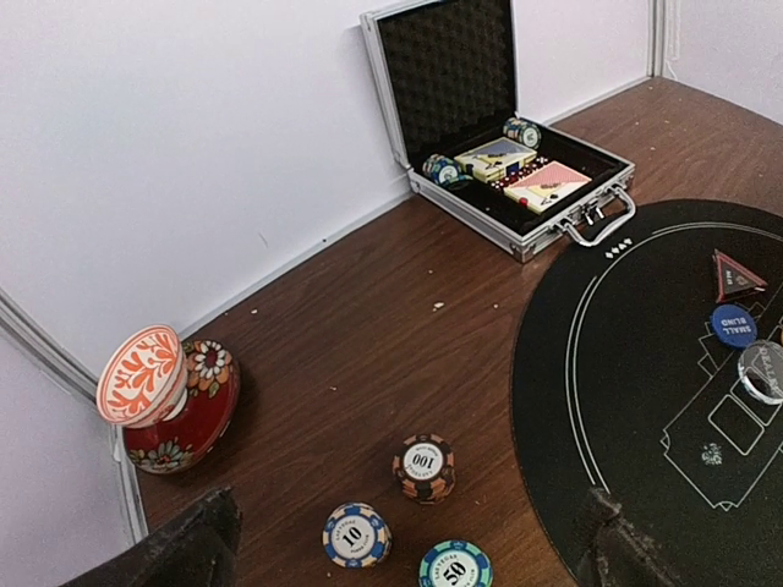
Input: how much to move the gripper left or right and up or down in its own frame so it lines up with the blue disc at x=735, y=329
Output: right 298 mm, down 52 mm
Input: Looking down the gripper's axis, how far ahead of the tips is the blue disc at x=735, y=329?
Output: 194 mm
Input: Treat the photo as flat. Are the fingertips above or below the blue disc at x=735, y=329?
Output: below
